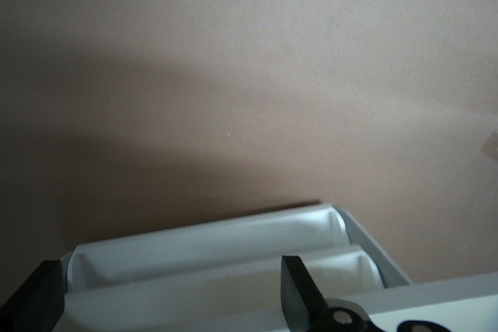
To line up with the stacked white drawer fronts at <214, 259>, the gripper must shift right.
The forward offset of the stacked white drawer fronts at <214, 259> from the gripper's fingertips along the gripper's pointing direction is 18.2 cm.
